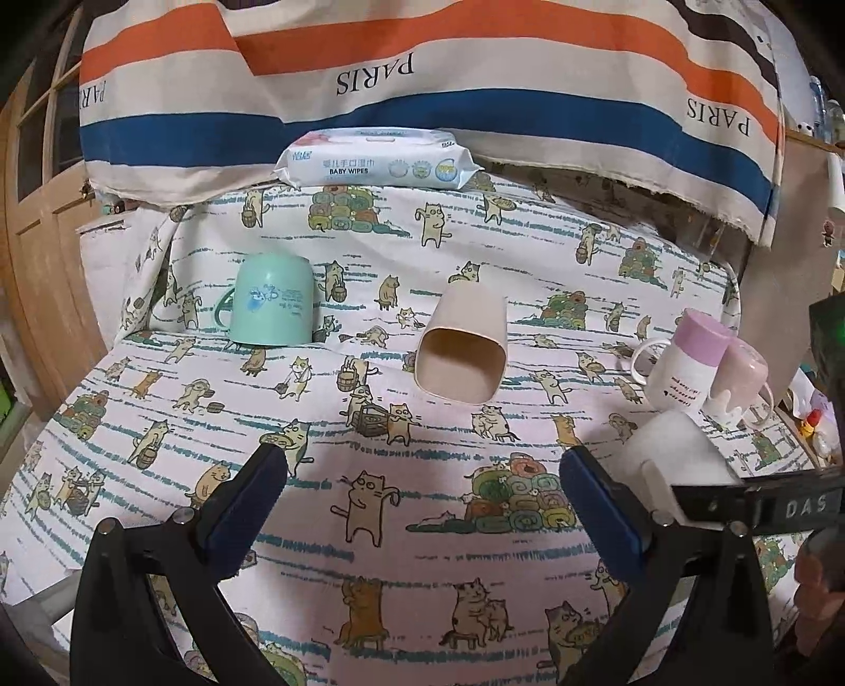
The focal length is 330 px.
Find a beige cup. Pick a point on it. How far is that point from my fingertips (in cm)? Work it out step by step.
Where the fingertips would meet: pixel (419, 437), depth ≈ 13.1 cm
Beige cup: pixel (462, 353), depth ≈ 30.0 cm
Forward = object depth - fingertip depth = 30.0 - 13.1 = 16.9 cm
Right of the fingertips ≈ 3.9 cm
Down from the fingertips ≈ -3.4 cm
Total distance = sqrt(forward^2 + right^2 + down^2) = sqrt(16.9^2 + 3.9^2 + (-3.4)^2) = 17.7 cm
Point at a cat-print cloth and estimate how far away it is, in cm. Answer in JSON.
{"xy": [421, 549], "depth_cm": 15.9}
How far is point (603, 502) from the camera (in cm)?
7.2
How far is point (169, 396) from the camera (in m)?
0.23
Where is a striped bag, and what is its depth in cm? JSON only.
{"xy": [544, 86], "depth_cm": 27.3}
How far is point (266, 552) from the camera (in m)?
0.14
